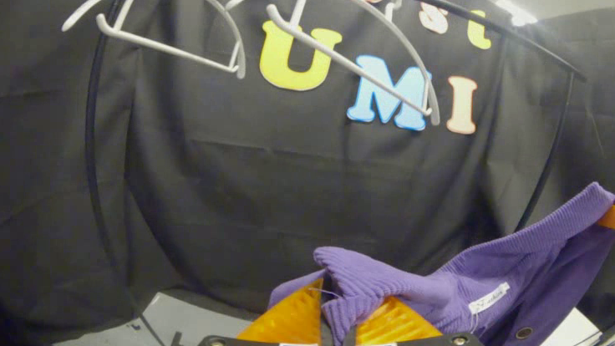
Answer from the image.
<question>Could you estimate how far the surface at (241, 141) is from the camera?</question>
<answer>about 100.1 centimeters</answer>
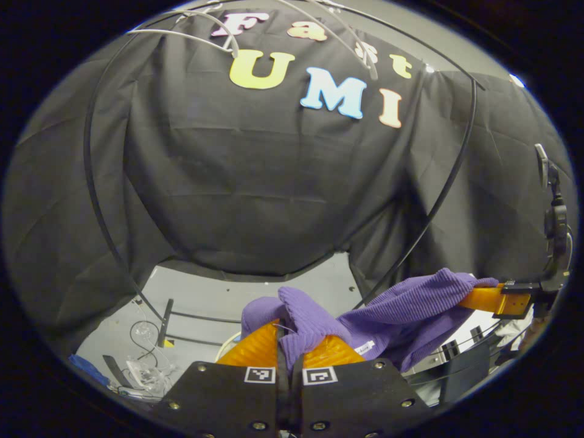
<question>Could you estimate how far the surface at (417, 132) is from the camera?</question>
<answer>about 96.8 centimeters</answer>
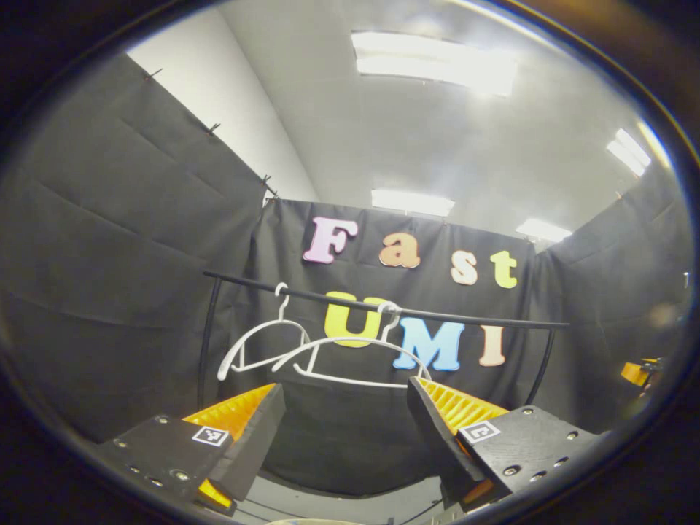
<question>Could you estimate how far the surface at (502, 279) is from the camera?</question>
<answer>about 126.1 centimeters</answer>
